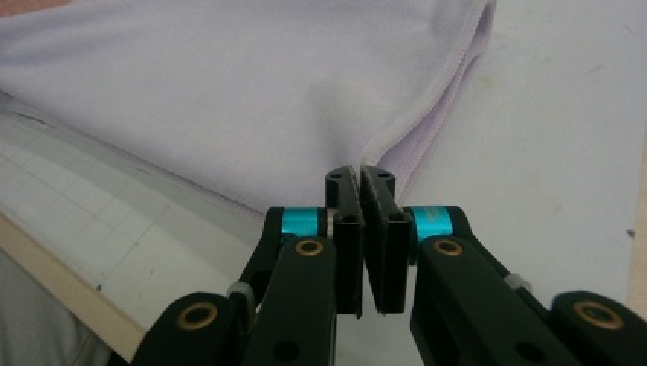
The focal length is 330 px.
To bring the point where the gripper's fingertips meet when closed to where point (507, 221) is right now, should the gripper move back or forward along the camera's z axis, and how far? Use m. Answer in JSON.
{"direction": "forward", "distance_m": 0.025}

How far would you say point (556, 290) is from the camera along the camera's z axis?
4.68 inches

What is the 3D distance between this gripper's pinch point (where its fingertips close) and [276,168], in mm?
72

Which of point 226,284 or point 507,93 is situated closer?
point 226,284

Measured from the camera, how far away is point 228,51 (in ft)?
0.821

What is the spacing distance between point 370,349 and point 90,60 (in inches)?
12.35

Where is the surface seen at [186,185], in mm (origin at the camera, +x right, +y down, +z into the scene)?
(-77, 1, 189)

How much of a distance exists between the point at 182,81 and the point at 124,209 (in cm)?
10.4

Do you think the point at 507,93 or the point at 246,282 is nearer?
the point at 246,282

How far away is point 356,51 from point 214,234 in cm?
14.8

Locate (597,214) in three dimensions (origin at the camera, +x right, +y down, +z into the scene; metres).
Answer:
(0.110, 0.012, 0.132)

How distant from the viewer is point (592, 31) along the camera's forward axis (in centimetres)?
19.4

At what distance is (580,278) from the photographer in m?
0.120

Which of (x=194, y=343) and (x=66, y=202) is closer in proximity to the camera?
(x=194, y=343)

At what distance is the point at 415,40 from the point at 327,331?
0.207m

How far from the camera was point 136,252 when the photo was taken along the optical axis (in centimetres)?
16.8

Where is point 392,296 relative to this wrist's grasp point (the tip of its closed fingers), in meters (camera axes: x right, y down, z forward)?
(0.008, 0.019, -0.031)

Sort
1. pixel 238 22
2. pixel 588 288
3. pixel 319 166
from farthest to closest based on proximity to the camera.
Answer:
pixel 238 22
pixel 319 166
pixel 588 288

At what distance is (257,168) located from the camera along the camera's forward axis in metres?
0.177

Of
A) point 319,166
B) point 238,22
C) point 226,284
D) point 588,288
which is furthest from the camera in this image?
point 238,22

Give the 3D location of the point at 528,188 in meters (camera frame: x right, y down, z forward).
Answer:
(0.091, 0.002, 0.144)

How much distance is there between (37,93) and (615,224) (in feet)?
1.204

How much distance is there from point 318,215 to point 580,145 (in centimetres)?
13.9

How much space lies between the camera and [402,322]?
12.2 centimetres

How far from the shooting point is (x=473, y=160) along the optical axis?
6.22 inches

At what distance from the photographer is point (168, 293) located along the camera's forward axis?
0.493ft

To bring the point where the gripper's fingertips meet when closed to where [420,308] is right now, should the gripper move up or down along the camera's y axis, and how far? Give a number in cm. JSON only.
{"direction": "down", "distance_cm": 1.9}
